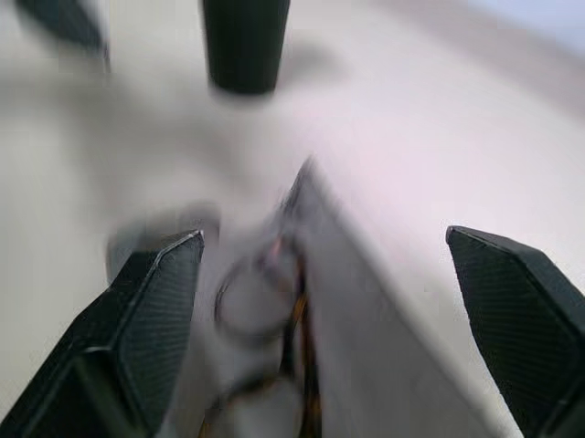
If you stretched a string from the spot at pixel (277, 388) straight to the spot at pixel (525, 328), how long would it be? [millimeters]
About 115 mm
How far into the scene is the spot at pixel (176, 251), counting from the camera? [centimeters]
About 8.2 cm
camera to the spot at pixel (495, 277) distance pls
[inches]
About 3.1 in
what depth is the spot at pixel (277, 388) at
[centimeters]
About 15.7 cm
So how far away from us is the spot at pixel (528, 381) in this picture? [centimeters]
About 6.7 cm
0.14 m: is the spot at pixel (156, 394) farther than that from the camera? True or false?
False
